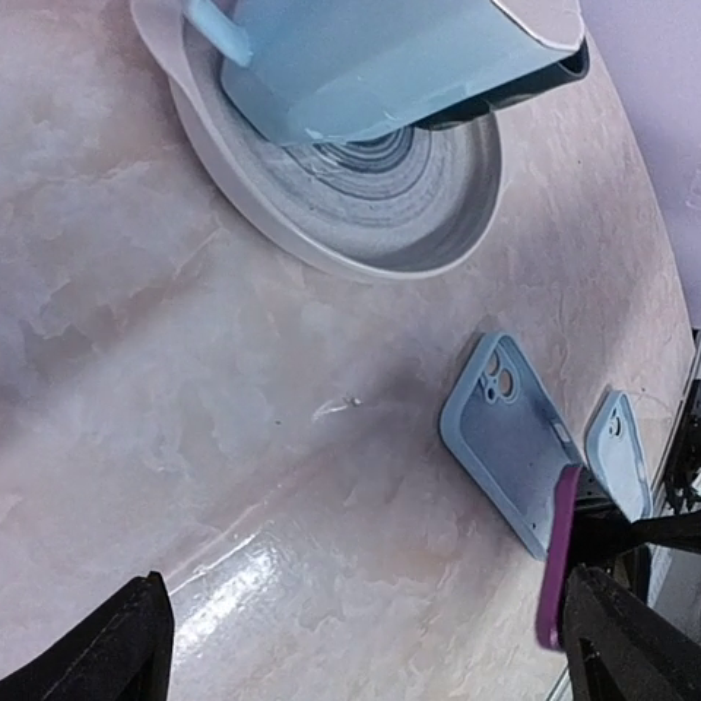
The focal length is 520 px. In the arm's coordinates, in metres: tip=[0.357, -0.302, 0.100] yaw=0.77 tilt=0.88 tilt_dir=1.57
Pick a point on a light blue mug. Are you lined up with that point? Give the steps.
Light blue mug: at (317, 69)
Where the gripper would land if lowered vertically: (192, 529)
Offset right in the picture ≈ 0.007 m
Offset up in the picture ≈ 0.137 m
Picture right, in the arm's axes = (cos(yaw), sin(yaw)) = (cos(0.77), sin(0.77)) = (0.718, 0.696)
Picture up, in the arm's axes = (-sin(yaw), cos(yaw)) = (-0.696, 0.718)
Move = offset right * picture right + offset up * picture up = 0.007 * (0.718, 0.696) + 0.137 * (-0.696, 0.718) = (-0.090, 0.103) m
Goal = tip + move = (0.357, -0.302) + (-0.090, 0.103) = (0.267, -0.199) m
Distance to move = sqrt((-0.090)^2 + 0.103^2) = 0.137 m
Lined up (within 0.02 m)? 0.137 >= 0.02, so no
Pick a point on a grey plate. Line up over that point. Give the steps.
Grey plate: at (397, 205)
Where the gripper would land if lowered vertically: (192, 529)
Offset right in the picture ≈ 0.091 m
Offset up in the picture ≈ 0.133 m
Picture right, in the arm's axes = (cos(yaw), sin(yaw)) = (cos(0.77), sin(0.77)) = (0.718, 0.696)
Picture up, in the arm's axes = (-sin(yaw), cos(yaw)) = (-0.696, 0.718)
Move = offset right * picture right + offset up * picture up = 0.091 * (0.718, 0.696) + 0.133 * (-0.696, 0.718) = (-0.027, 0.159) m
Goal = tip + move = (0.357, -0.302) + (-0.027, 0.159) = (0.330, -0.143) m
Distance to move = sqrt((-0.027)^2 + 0.159^2) = 0.161 m
Lined up already (within 0.02 m)? 0.161 >= 0.02, so no
